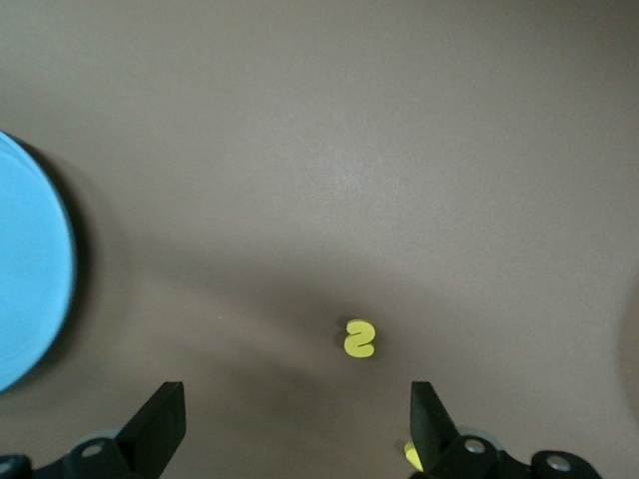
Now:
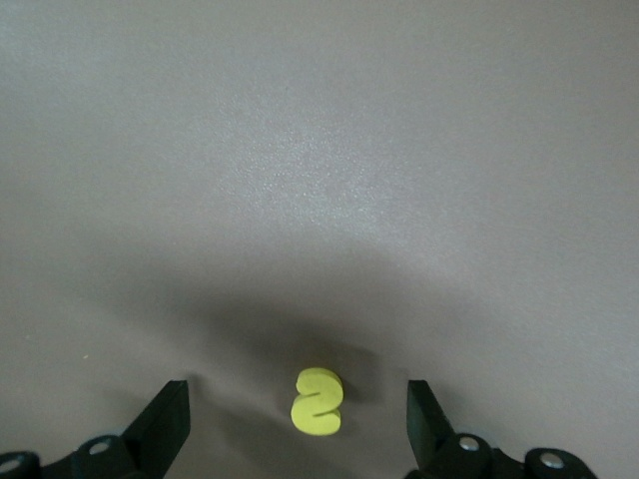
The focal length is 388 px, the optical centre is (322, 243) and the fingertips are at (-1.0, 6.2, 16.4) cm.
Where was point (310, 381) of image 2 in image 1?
[355, 326]
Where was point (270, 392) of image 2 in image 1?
[329, 334]
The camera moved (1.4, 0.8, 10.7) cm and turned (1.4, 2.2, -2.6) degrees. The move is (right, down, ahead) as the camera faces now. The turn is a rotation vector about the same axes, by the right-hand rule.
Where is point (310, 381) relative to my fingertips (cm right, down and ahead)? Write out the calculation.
Same point in image 1: (355, 326)
Lens distortion: small
With the camera's turn undone = (355, 326) rotated by (-1.4, -2.2, 2.6) degrees = (336, 337)
Shift in y = 337 − 381 = -44 px
Pixels from centre = 337 − 243 = 94 px
Depth = (focal length × move down − pixels from centre × move ahead) / shift = (388 × 0.8 − 94 × 10.7) / (-44) = (310.4 − 1005.8) / (-44) = -695.4 / (-44) = 15.8 cm
Right of the camera = (x − centre x) × depth / focal length = (310 − 322) × 15.8 / 388 = -0.5 cm
Down from the camera = (y − centre y) × depth / focal length = (381 − 243) × 15.8 / 388 = 5.6 cm
From the fingertips = (right, down, depth) − fingertips = (-0.5, 5.6, 15.8) − (-1.0, 6.2, 16.4) = (0.5, -0.6, -0.6) cm
Between the fingers? yes
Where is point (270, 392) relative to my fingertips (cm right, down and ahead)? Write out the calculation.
Same point in image 1: (329, 334)
Lens distortion: small
With the camera's turn undone = (329, 334) rotated by (-1.4, -2.2, 2.6) degrees = (310, 344)
Shift in y = 344 − 392 = -48 px
Pixels from centre = 344 − 243 = 101 px
Depth = (focal length × move down − pixels from centre × move ahead) / shift = (388 × 0.8 − 101 × 10.7) / (-48) = (310.4 − 1080.7) / (-48) = -770.3 / (-48) = 16.0 cm
Right of the camera = (x − centre x) × depth / focal length = (270 − 322) × 16.0 / 388 = -2.1 cm
Down from the camera = (y − centre y) × depth / focal length = (392 − 243) × 16.0 / 388 = 6.1 cm
From the fingertips = (right, down, depth) − fingertips = (-2.1, 6.1, 16.0) − (-1.0, 6.2, 16.4) = (-1.1, -0.1, -0.4) cm
Between the fingers? yes
